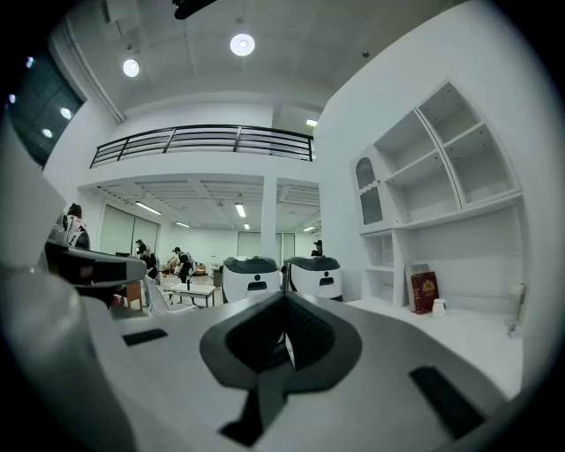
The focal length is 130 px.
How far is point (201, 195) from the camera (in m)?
3.138
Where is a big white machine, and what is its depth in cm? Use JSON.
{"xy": [250, 275], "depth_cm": 112.4}
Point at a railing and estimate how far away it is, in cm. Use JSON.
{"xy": [203, 139], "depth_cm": 238.4}
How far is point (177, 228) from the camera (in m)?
5.865
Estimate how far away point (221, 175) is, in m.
2.177
